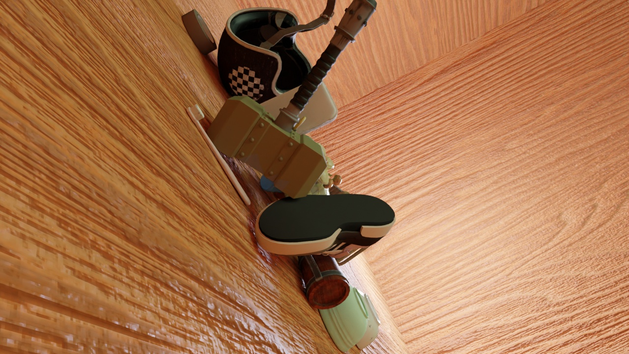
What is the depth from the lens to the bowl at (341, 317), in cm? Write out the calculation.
Edge pixels: (320, 309), (346, 351)
Actual size parallel to the image plane: about 10.3 cm
Apparent size = sqrt((346 - 320)^2 + (351 - 309)^2) = 49 px
Focal length: about 450 px
Depth = focal length * actual size / apparent size = 450 * 10.3 / 49 = 94.6 cm
